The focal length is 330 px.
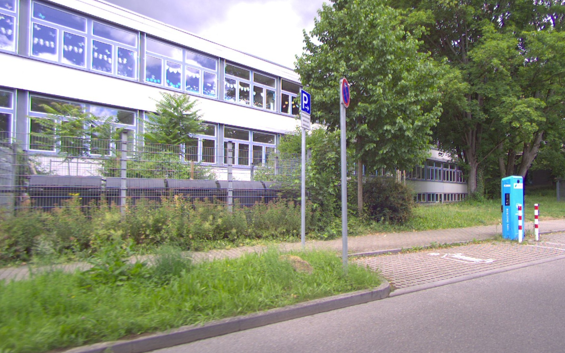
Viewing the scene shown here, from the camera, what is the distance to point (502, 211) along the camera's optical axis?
9125 millimetres

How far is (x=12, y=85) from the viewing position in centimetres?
1366

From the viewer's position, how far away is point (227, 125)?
20561mm

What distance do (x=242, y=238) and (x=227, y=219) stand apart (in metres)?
0.59

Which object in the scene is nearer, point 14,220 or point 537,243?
point 14,220

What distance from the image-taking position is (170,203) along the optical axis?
7.20 metres

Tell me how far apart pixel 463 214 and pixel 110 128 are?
44.7 ft

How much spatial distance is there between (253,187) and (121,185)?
3.20 metres

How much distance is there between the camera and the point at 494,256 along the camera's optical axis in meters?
6.65

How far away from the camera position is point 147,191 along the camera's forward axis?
7.77 metres

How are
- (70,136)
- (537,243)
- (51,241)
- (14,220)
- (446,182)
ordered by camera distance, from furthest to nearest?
(446,182), (70,136), (537,243), (51,241), (14,220)

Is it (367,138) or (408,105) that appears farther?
(367,138)

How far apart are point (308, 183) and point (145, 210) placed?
392 cm

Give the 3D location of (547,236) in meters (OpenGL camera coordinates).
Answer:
(7.83, -1.71, -9.34)

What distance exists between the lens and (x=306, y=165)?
28.3ft

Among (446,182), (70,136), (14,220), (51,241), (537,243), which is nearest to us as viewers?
(14,220)

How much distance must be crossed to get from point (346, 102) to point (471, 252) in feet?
15.0

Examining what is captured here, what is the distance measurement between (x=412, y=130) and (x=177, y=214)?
6.15 metres

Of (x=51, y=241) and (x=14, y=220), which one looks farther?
(x=51, y=241)

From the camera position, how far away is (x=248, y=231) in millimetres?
7911

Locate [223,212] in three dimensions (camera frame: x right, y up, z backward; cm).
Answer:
(-135, -80, -756)

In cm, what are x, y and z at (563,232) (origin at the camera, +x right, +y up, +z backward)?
(903, -172, -1014)

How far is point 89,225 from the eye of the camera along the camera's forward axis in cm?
688
